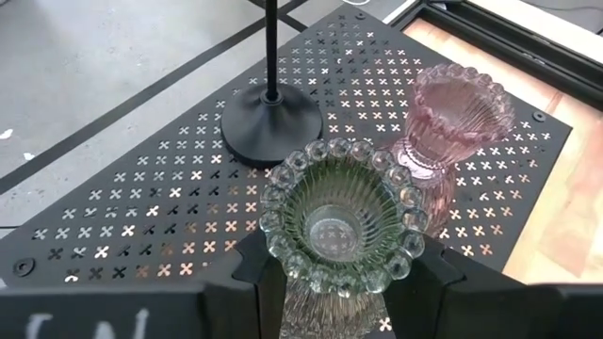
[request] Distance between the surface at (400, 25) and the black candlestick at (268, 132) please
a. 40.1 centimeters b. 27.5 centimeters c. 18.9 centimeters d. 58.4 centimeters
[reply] a. 40.1 centimeters
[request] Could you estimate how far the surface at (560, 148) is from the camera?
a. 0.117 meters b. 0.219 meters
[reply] b. 0.219 meters
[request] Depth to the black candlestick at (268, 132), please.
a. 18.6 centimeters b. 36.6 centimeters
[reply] a. 18.6 centimeters
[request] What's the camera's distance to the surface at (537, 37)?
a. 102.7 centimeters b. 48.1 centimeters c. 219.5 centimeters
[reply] b. 48.1 centimeters
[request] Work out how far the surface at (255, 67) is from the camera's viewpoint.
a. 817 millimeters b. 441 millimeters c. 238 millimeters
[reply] c. 238 millimeters
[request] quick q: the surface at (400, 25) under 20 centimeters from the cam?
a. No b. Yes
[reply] a. No
